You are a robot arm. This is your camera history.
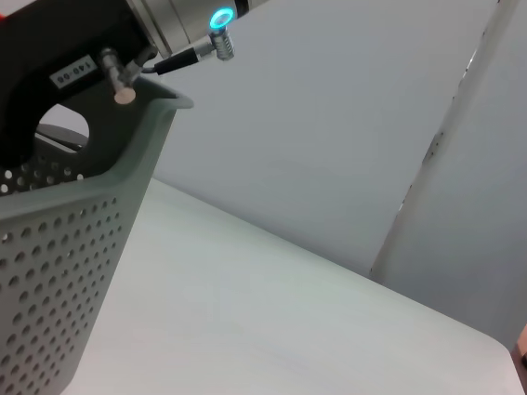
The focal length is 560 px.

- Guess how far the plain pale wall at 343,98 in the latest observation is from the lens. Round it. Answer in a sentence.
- The photo places the plain pale wall at 343,98 in the latest observation at a depth of 78 centimeters.
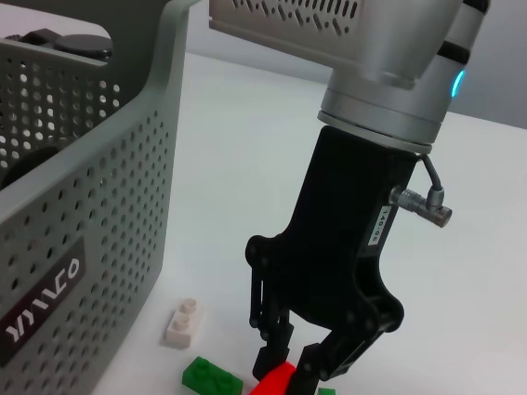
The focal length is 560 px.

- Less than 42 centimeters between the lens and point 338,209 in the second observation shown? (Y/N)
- Y
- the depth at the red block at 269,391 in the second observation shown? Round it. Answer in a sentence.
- From where the picture was taken, the red block at 269,391 in the second observation shown is about 30 centimeters away.
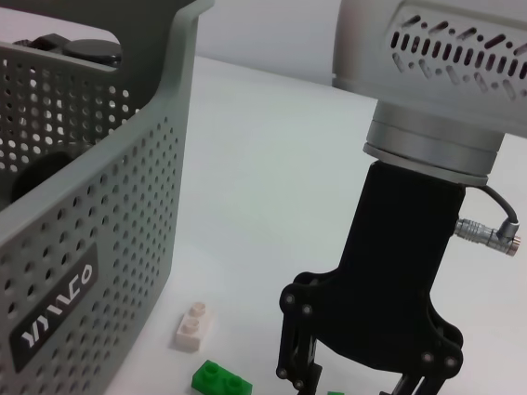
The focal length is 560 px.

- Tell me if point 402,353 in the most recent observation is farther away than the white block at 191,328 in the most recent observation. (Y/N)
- N
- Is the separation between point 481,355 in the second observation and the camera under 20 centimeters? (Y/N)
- N
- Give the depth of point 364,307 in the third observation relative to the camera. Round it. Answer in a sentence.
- The photo places point 364,307 in the third observation at a depth of 24 centimeters.
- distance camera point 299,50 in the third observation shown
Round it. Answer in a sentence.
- The camera sees point 299,50 in the third observation shown at a depth of 81 centimeters.
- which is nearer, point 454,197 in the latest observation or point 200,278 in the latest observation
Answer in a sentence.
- Measured from the camera, the closer of point 454,197 in the latest observation and point 200,278 in the latest observation is point 454,197 in the latest observation.
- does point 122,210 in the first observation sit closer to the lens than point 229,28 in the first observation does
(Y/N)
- Y
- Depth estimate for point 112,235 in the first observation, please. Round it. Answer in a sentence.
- Point 112,235 in the first observation has a depth from the camera of 29 centimeters.
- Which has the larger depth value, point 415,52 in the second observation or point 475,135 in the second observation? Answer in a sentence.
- Measured from the camera, the farther of point 415,52 in the second observation and point 475,135 in the second observation is point 475,135 in the second observation.
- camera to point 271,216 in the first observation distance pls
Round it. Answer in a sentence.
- Point 271,216 in the first observation has a depth from the camera of 83 centimeters.
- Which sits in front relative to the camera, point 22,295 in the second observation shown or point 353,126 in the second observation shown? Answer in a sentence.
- When point 22,295 in the second observation shown and point 353,126 in the second observation shown are compared by distance to the camera, the closer is point 22,295 in the second observation shown.
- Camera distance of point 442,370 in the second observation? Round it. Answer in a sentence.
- The z-distance from the camera to point 442,370 in the second observation is 36 centimeters.
